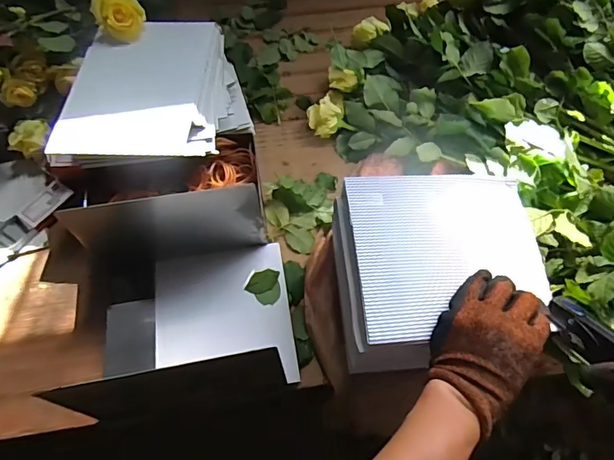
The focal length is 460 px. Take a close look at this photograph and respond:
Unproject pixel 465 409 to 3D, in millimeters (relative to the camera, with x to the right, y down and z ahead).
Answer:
(129, 143, 375)

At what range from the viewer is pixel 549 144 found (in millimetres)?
599

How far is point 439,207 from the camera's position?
0.486 meters

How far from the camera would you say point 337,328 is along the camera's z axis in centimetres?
56.6

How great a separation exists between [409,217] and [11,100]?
1.820 ft

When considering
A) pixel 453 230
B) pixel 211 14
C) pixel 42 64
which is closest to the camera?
pixel 453 230

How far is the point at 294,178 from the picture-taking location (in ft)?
2.162

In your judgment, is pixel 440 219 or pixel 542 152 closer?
pixel 440 219

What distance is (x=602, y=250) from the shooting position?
485 millimetres

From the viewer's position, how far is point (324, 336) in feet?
1.843

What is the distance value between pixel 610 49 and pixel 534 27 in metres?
0.112

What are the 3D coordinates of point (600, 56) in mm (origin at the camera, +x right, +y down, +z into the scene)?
(412, -243, 615)

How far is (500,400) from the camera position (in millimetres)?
385

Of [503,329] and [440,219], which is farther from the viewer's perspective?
[440,219]

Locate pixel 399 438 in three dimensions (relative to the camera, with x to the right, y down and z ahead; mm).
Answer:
(72, 159, 361)

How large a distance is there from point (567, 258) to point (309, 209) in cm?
31.9

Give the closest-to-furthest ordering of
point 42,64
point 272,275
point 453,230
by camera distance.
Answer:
point 453,230 < point 272,275 < point 42,64

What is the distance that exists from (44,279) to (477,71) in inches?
25.96

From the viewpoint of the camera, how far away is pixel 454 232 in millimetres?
479

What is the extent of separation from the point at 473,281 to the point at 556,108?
0.341m

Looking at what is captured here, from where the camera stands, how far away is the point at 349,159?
2.235 ft

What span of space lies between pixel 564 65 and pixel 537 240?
0.304 meters

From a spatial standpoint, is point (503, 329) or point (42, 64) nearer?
point (503, 329)
